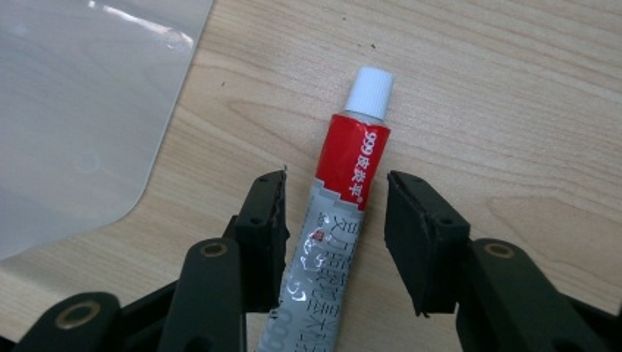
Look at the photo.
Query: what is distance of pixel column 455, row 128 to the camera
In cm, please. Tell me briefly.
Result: 12.4 cm.
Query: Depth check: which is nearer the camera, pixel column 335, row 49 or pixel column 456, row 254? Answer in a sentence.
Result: It's pixel column 456, row 254.
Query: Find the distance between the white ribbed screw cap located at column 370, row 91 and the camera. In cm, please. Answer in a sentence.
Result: That's 11.2 cm.
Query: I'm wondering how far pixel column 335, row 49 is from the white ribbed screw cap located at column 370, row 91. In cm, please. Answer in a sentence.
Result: They're about 2.7 cm apart.
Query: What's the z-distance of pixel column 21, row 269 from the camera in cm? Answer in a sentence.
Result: I'd say 14.4 cm.
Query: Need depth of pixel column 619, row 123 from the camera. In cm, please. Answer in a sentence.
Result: The camera is 12.0 cm from pixel column 619, row 123.
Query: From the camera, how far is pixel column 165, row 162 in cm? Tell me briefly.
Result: About 13.5 cm from the camera.
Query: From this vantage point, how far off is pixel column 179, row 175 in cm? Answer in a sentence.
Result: It's 13.5 cm away.
